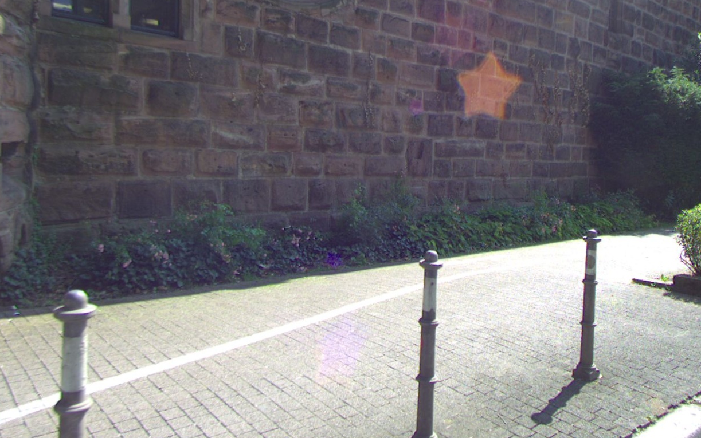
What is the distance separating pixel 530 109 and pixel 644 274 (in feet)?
19.8

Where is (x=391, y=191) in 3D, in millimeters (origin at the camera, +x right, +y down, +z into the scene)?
(687, -441, 9315)

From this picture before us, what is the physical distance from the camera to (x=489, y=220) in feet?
31.8

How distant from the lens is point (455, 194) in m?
10.6

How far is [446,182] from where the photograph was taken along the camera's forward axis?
34.2 feet

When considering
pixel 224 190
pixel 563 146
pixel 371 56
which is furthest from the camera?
pixel 563 146

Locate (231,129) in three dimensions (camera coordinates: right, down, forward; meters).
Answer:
(-1.58, -1.16, 7.62)

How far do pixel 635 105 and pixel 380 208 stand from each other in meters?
8.30

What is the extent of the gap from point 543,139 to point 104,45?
9.19m

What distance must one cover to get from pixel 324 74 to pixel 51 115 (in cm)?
377

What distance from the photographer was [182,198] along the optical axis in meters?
7.27

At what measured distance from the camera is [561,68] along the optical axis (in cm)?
1259

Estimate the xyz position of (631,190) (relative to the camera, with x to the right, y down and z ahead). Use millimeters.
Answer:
(7590, -731, 15021)

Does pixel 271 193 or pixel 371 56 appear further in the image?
pixel 371 56

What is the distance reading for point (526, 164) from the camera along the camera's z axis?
1199cm

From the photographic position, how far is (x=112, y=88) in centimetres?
658

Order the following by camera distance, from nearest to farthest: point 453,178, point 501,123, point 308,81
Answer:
1. point 308,81
2. point 453,178
3. point 501,123

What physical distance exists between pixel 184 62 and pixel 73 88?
4.35 feet

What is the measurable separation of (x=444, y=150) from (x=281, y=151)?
344 cm

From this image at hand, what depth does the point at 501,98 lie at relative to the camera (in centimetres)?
1130

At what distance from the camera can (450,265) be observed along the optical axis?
7064 mm

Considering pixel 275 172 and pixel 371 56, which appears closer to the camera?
pixel 275 172

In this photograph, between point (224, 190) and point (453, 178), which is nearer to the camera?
point (224, 190)
